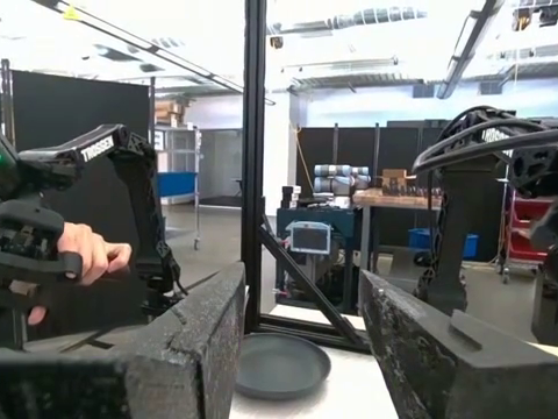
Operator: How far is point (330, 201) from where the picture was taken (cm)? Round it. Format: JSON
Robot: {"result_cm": 288}
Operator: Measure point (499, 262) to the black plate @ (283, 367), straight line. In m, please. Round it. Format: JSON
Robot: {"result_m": 4.00}
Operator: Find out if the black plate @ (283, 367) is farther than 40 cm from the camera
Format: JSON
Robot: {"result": true}
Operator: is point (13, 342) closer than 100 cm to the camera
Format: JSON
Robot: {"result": false}
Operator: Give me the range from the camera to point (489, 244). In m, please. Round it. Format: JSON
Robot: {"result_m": 4.01}
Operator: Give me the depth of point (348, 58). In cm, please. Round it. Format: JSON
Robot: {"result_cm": 480}
